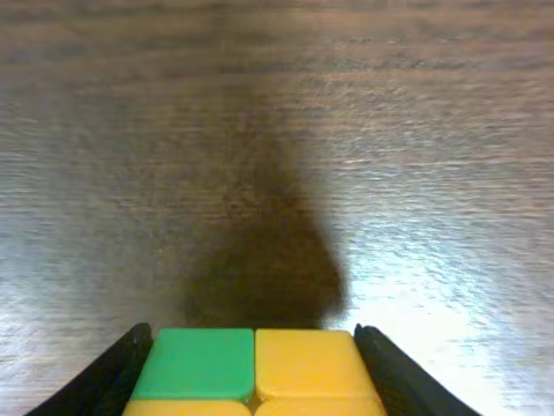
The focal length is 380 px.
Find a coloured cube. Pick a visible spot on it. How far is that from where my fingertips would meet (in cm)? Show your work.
Where the fingertips would meet: pixel (254, 344), depth: about 9.5 cm
Coloured cube: pixel (197, 368), depth: about 7.4 cm
Ahead = object depth - fingertip depth = 7.4 - 9.5 = -2.1 cm
Right of the fingertips: about -1.1 cm
Down from the fingertips: about -0.3 cm
Total distance = sqrt(ahead^2 + right^2 + down^2) = sqrt((-2.1)^2 + (-1.1)^2 + (-0.3)^2) = 2.4 cm
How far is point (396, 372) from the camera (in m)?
0.068
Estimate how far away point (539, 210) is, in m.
0.096
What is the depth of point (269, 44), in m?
0.084
